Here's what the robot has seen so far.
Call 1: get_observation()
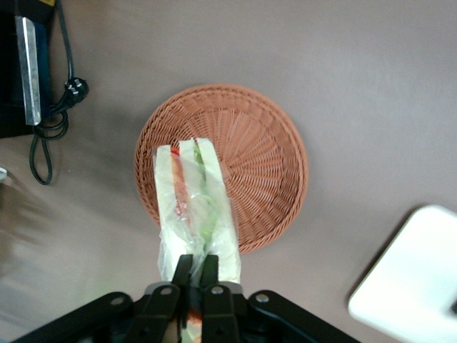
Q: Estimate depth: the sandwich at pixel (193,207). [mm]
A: 185 millimetres, roughly.
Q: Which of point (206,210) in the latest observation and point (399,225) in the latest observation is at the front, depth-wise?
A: Looks like point (206,210) in the latest observation.
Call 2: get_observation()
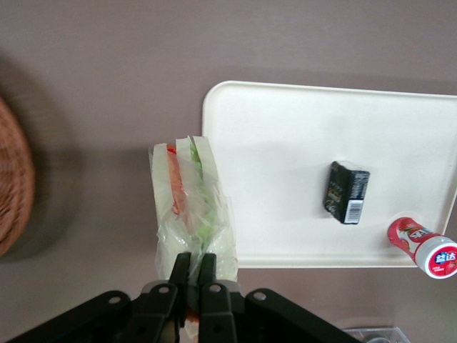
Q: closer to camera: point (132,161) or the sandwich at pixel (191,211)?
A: The sandwich at pixel (191,211), by the look of it.
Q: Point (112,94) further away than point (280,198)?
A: No
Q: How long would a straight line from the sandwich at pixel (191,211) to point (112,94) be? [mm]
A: Straight line: 239 millimetres.
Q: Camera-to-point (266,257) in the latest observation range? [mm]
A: Maybe 429 millimetres.
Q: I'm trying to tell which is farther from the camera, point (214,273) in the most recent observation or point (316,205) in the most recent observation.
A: It would be point (316,205) in the most recent observation.
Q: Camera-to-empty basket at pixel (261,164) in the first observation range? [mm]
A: Close to 490 millimetres.
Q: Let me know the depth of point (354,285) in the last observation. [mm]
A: 459 millimetres, roughly.
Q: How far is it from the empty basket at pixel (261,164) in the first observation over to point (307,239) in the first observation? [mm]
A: approx 178 millimetres
